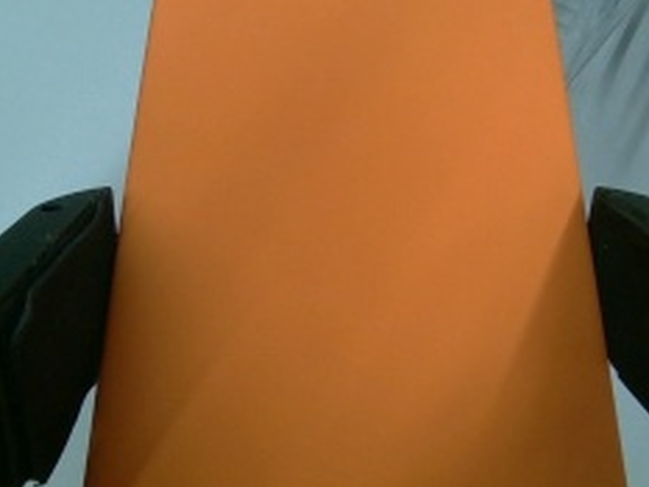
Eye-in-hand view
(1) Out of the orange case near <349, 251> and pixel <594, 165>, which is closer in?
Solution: The orange case near <349, 251>, I think.
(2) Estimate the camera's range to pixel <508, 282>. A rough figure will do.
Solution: Roughly 0.09 metres from the viewpoint.
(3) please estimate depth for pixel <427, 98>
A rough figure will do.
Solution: Around 0.09 metres.
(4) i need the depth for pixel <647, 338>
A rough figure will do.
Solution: Pixel <647, 338> sits about 0.08 metres away.
